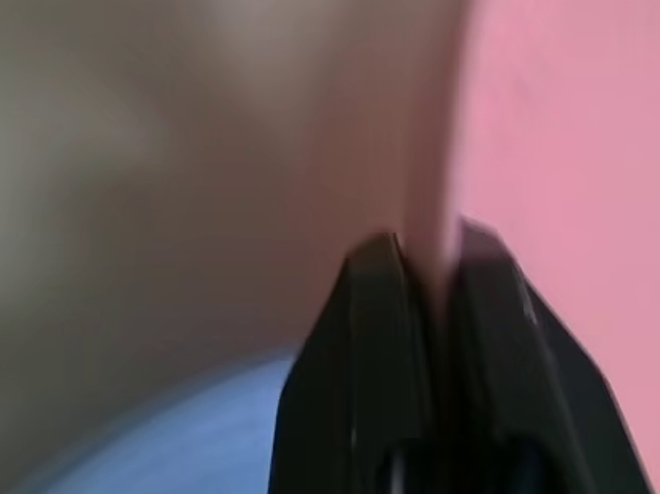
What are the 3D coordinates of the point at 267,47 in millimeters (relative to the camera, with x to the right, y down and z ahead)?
(-14, -45, 141)

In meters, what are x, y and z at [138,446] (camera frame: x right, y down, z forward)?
(-0.032, 0.034, 0.110)

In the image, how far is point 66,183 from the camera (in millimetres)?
113

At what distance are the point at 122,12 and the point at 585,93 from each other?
0.327ft

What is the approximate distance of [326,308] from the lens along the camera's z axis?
7.2 centimetres

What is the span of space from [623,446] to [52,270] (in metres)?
0.092

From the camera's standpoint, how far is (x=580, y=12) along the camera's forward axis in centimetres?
13.7

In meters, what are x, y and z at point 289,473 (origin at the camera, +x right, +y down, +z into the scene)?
(-0.004, 0.022, 0.062)

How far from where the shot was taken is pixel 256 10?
0.458 ft

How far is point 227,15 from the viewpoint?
0.442 feet

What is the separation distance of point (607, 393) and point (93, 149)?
9.4 cm

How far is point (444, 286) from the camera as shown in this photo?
7.6cm

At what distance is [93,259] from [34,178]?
1.7cm

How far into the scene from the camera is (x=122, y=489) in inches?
4.20

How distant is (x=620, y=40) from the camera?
0.480 ft

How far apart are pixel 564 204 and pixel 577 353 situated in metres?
0.067

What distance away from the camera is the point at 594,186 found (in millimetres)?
137

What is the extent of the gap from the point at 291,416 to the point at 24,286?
64 millimetres
